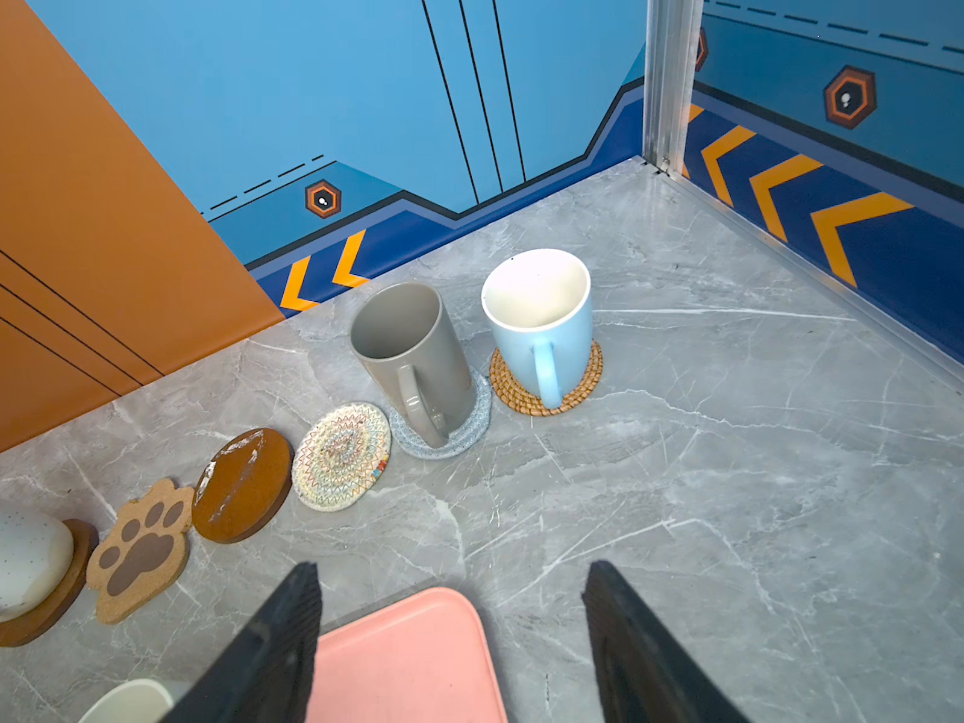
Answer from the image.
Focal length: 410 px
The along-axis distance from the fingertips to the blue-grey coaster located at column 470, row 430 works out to 9.5 inches.
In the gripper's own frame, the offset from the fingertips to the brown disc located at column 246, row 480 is 8.3 inches to the left, 8.2 inches down and 9.9 inches forward.
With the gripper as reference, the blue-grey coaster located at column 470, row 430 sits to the right.
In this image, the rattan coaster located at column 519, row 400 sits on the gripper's right.
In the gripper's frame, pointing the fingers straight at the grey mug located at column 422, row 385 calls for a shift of 1.0 inches to the left and 3.2 inches down.
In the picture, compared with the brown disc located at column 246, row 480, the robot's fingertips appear lower.
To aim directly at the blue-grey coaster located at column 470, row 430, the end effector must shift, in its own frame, down.
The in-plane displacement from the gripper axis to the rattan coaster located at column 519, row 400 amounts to 2.4 inches to the right and 4.8 inches down.
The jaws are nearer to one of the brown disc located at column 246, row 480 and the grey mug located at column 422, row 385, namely the grey mug.
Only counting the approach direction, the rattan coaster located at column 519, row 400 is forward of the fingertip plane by 10.1 inches.
